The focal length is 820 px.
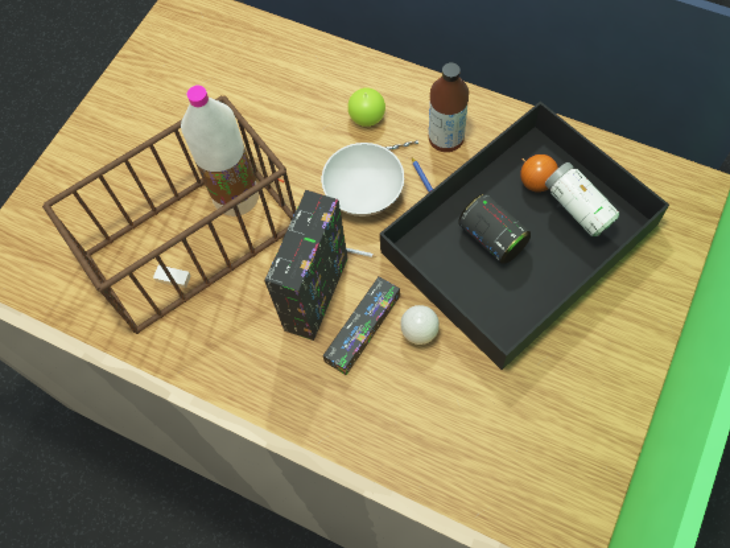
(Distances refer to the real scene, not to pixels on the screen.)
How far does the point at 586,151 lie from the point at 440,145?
267 millimetres

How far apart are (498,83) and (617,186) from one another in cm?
56.2

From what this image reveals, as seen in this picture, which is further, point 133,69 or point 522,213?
point 133,69

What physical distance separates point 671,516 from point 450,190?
71.3 cm

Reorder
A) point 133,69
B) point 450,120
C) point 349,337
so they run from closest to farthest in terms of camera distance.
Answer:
point 349,337
point 450,120
point 133,69

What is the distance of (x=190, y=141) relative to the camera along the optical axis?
130.1 centimetres

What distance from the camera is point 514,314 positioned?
1396mm

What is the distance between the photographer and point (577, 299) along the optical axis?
1.40 metres

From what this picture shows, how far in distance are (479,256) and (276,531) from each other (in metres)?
0.91

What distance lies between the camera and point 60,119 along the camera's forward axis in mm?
2475

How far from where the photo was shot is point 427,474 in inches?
50.96

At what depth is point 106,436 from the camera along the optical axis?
6.749ft

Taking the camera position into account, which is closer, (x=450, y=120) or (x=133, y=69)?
(x=450, y=120)

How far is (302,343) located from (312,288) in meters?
0.16

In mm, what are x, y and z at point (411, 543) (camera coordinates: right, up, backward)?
(69, -402, -1221)

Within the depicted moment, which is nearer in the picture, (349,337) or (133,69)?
(349,337)

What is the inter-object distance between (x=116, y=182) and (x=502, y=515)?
921mm

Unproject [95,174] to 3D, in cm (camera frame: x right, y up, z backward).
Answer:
(-43.9, 16.2, -133.1)

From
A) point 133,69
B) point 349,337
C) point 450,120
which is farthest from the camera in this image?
point 133,69

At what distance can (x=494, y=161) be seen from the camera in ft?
5.01

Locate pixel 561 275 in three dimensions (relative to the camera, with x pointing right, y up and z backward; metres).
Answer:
(0.344, -0.002, -1.423)

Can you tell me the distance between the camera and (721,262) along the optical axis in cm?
129.4

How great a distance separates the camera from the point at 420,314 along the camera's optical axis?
133.8 centimetres
